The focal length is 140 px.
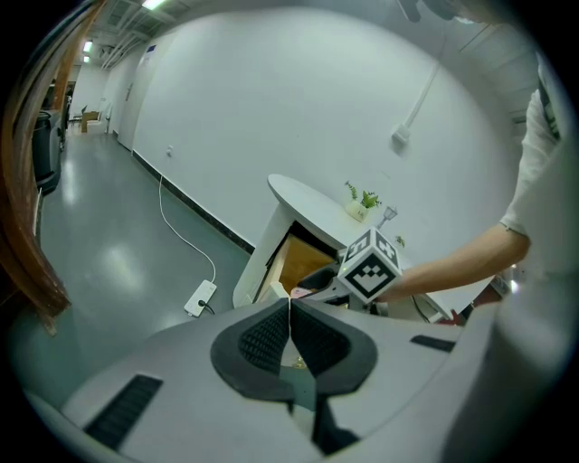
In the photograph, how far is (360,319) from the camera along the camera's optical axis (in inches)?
2.66

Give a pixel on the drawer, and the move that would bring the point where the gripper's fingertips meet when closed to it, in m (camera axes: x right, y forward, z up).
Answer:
[302,258], offset (0.038, 0.388, -0.048)

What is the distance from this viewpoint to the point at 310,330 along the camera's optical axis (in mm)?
79

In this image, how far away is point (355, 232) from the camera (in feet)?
1.421

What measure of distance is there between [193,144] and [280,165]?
87.4 cm

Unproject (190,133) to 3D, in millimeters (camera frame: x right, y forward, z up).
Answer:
(-902, 914, 884)

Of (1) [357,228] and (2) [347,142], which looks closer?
(1) [357,228]

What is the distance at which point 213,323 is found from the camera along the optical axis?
6.3 centimetres

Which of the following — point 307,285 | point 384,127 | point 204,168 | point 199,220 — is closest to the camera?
point 307,285

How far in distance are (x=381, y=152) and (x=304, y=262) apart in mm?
789

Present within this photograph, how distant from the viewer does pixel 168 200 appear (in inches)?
43.19

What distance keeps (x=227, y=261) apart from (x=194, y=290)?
1.095ft

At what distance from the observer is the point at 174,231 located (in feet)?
2.962

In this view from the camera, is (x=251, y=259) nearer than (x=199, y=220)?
Yes

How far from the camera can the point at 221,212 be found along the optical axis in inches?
43.77

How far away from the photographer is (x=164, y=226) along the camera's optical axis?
0.875 m

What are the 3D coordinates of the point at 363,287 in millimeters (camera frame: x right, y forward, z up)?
(100, 167, -78)

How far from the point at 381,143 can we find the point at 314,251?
2.541 feet
